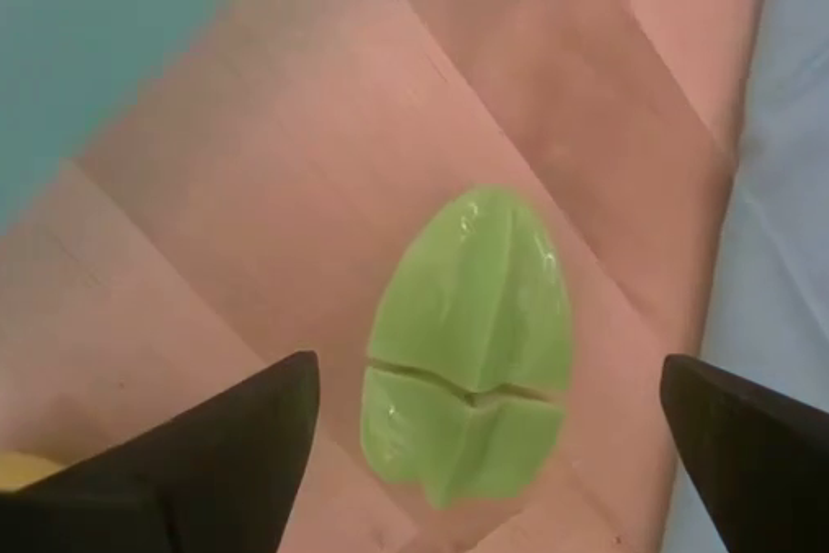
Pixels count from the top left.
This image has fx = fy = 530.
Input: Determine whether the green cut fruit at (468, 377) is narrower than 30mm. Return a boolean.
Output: false
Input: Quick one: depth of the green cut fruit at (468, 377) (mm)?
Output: roughly 122mm
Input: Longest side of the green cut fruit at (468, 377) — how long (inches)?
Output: roughly 3.0in
